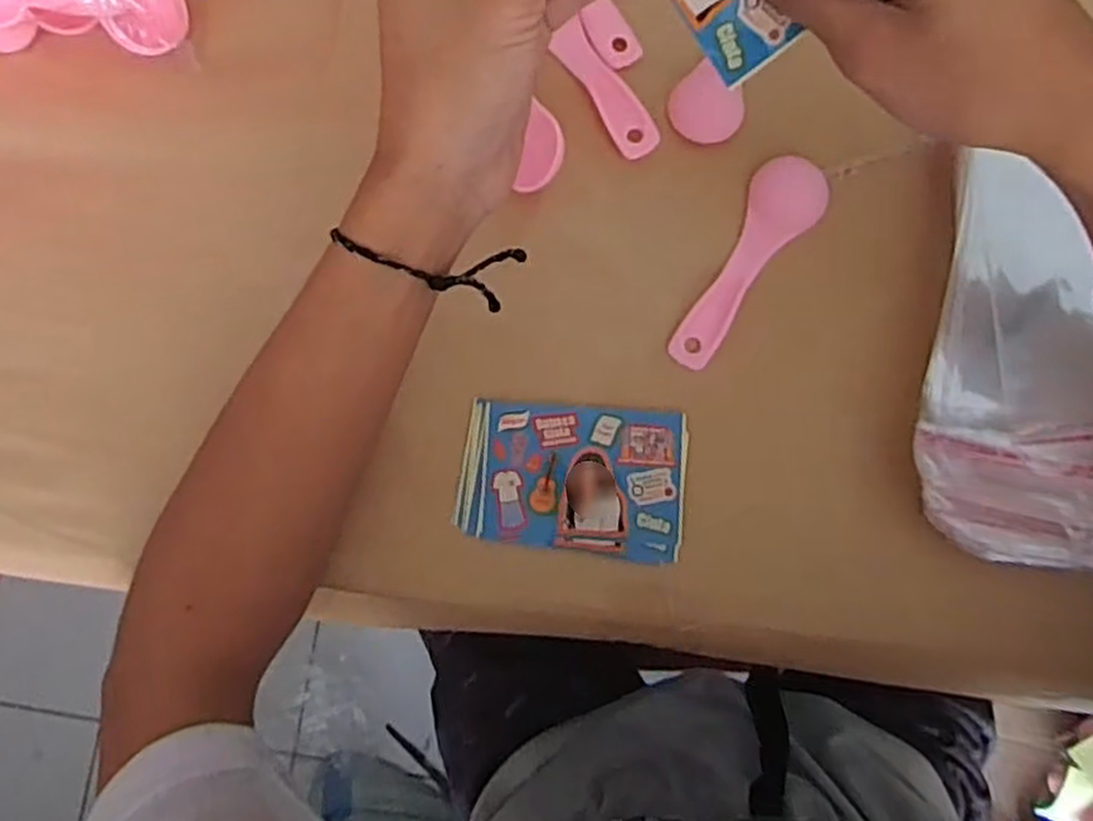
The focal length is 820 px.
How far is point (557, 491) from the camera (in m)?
0.38
